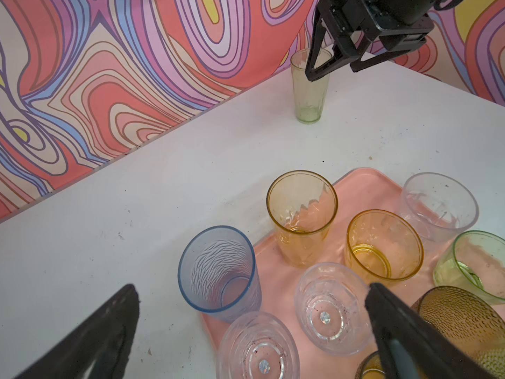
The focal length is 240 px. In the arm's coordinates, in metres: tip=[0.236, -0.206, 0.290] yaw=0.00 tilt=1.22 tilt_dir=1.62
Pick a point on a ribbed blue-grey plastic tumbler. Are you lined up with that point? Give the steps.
Ribbed blue-grey plastic tumbler: pixel (216, 252)
Where the gripper would land, going straight down: (277, 367)
Gap right in the image: about -0.066 m
Gap up in the image: about 0.099 m
Image right, in the arm's axes = (cos(yaw), sin(yaw)) = (cos(0.00), sin(0.00)) = (1.000, 0.000)
Image up, in the arm's axes = (-sin(yaw), cos(yaw)) = (0.000, 1.000)
Move = gap right * image right + gap up * image up = -0.066 * (1.000, 0.000) + 0.099 * (0.000, 1.000) = (-0.066, 0.099) m
Goal = tip + move = (0.236, -0.206) + (-0.066, 0.099) = (0.170, -0.107) m
Distance to move = sqrt((-0.066)^2 + 0.099^2) = 0.119 m
Lined up (within 0.02 m)? 0.119 >= 0.02, so no
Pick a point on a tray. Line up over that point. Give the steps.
Tray: pixel (365, 190)
Where the gripper would land, going straight down: (277, 367)
Gap right in the image: about 0.178 m
Gap up in the image: about 0.234 m
Image right, in the arm's axes = (cos(yaw), sin(yaw)) = (cos(0.00), sin(0.00)) = (1.000, 0.000)
Image up, in the arm's axes = (-sin(yaw), cos(yaw)) = (0.000, 1.000)
Move = gap right * image right + gap up * image up = 0.178 * (1.000, 0.000) + 0.234 * (0.000, 1.000) = (0.178, 0.234) m
Goal = tip + move = (0.236, -0.206) + (0.178, 0.234) = (0.414, 0.028) m
Distance to move = sqrt(0.178^2 + 0.234^2) = 0.294 m
Lined up before moving (within 0.02 m)? 0.294 >= 0.02, so no
